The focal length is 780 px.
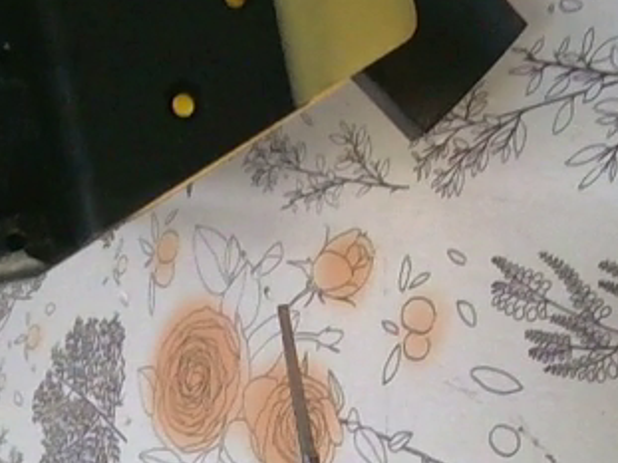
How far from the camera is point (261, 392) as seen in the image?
0.192 metres

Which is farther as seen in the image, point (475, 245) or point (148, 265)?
point (148, 265)

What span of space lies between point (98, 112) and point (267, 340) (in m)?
0.102

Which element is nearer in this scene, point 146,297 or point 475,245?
point 475,245

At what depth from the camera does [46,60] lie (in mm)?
103

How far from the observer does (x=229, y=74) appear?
0.361 ft

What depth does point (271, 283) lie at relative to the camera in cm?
19.8

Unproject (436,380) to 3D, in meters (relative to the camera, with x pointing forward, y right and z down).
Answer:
(0.156, 0.026, 0.030)

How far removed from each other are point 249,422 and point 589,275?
0.305 ft

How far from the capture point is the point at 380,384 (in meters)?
0.166

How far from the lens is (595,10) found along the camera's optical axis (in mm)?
151

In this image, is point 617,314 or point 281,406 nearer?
point 617,314

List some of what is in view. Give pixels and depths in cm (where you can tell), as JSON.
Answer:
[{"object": "key", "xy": [299, 408]}, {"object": "padlock", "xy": [452, 20], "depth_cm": 14.4}]

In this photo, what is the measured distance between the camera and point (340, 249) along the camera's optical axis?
18.4cm

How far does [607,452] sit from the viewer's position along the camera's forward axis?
0.129 metres

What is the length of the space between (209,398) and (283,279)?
3.9 cm

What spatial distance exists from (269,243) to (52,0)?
0.109 meters

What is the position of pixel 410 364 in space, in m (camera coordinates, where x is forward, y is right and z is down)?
(0.162, 0.021, 0.028)
